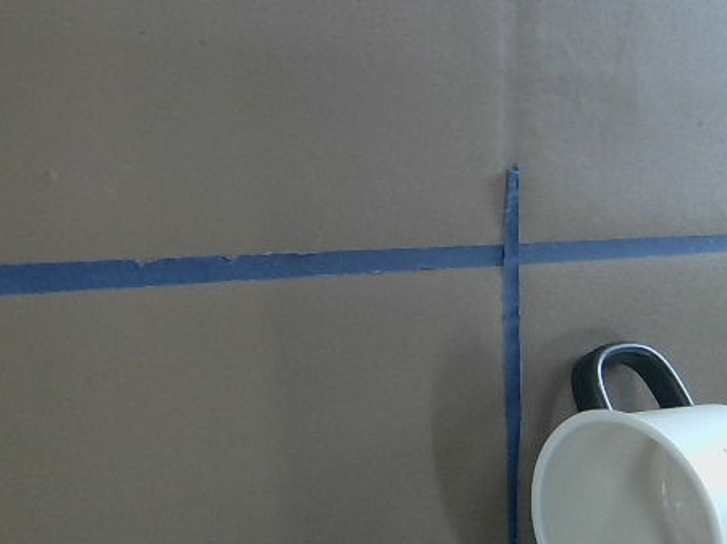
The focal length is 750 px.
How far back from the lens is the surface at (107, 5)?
249 mm
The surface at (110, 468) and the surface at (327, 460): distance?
84 mm
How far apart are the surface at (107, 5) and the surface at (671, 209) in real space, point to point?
295 mm
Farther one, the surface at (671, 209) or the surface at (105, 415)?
the surface at (671, 209)
